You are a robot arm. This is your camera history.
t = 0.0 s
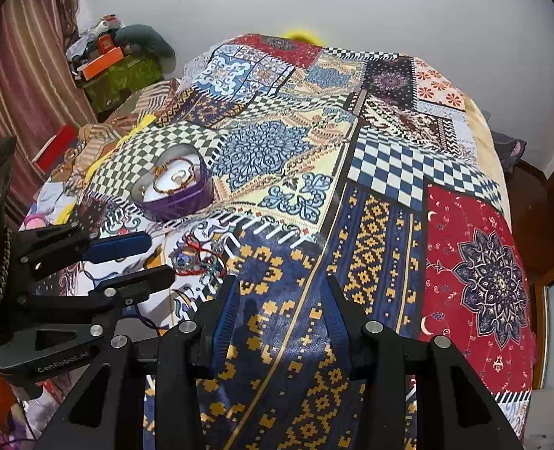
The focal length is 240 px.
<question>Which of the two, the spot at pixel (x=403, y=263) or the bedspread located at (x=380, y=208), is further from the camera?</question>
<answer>The bedspread located at (x=380, y=208)</answer>
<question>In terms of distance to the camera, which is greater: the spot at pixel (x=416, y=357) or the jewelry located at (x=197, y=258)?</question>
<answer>The jewelry located at (x=197, y=258)</answer>
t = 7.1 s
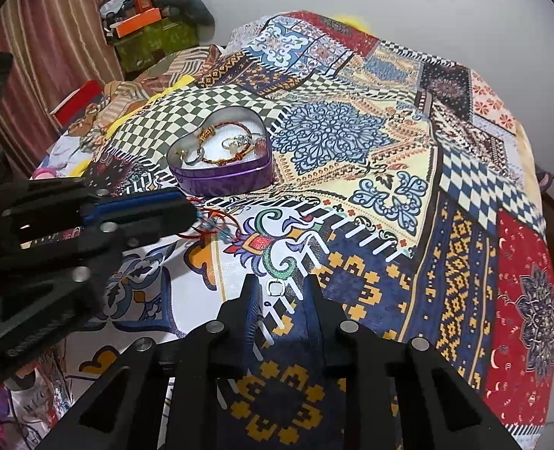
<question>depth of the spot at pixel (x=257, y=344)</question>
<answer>About 10.4 cm</answer>
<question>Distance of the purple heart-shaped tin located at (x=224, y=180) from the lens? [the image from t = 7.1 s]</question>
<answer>About 19.0 cm</answer>
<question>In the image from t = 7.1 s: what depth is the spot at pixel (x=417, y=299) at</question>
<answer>About 11.0 cm</answer>
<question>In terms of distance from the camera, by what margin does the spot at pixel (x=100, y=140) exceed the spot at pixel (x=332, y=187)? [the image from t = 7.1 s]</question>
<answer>About 36.1 cm</answer>
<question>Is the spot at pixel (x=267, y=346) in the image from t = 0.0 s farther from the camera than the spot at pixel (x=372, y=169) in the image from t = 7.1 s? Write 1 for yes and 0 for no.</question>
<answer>0</answer>
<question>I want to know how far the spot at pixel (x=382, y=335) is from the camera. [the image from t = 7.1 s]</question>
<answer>About 10.0 cm</answer>
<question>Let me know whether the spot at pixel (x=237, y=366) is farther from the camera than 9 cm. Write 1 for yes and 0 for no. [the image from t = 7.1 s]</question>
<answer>0</answer>
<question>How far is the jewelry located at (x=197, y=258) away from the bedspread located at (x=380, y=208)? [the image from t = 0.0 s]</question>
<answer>About 16.1 cm</answer>
